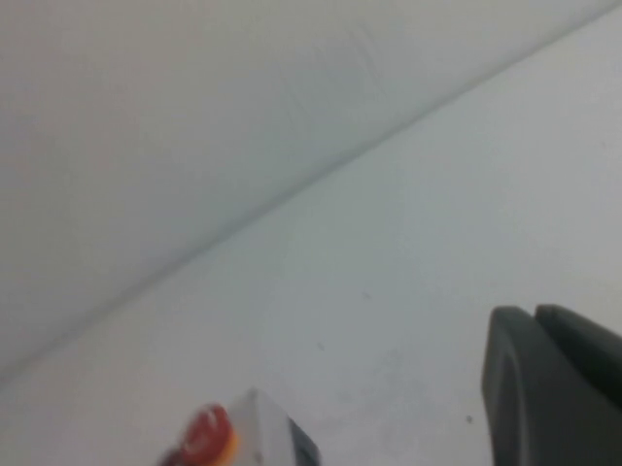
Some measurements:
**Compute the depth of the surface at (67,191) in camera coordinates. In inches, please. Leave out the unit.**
24.3

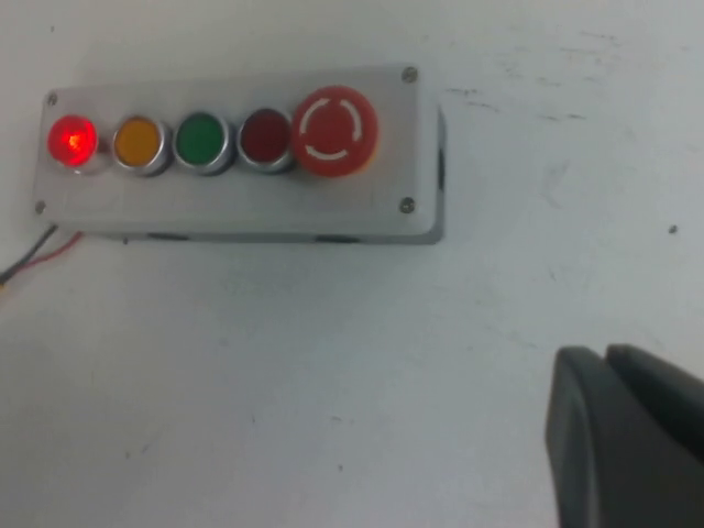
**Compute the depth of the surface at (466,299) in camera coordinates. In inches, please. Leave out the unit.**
13.3

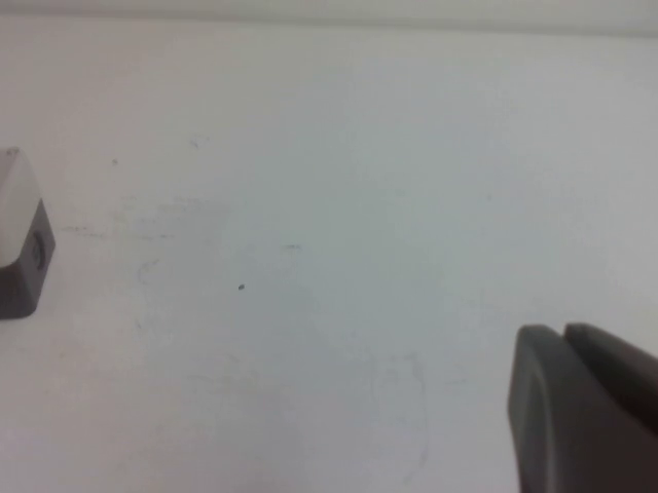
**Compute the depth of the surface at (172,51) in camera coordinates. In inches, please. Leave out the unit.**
24.4

